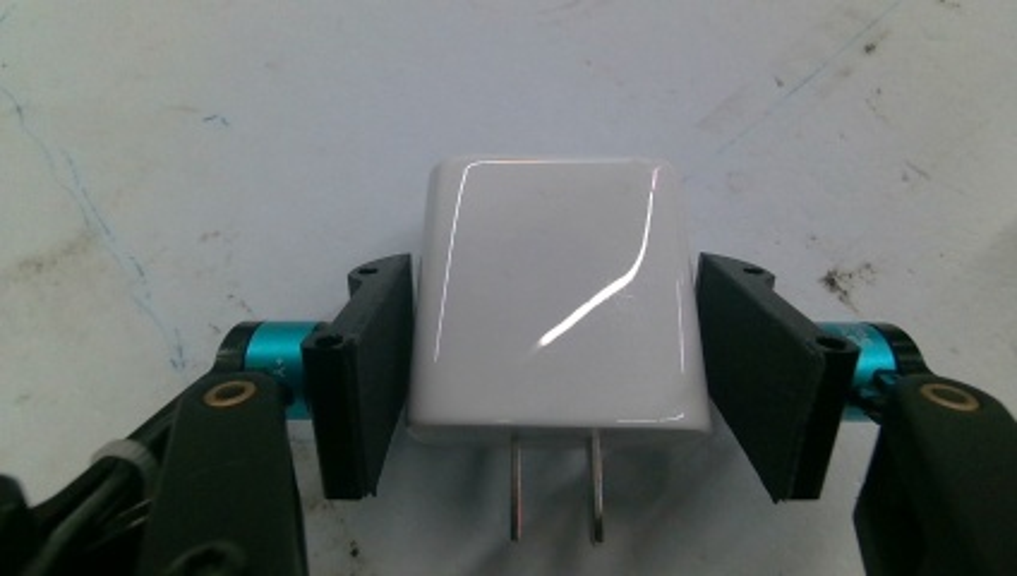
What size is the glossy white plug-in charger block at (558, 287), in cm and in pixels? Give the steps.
Physical span ≈ 4.5 cm
Endpoints: (558, 159), (558, 438)
Span in pixels = 438 - 159 = 279 px
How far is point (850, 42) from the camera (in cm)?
14.3
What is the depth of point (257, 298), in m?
0.11
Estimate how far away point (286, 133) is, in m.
0.13
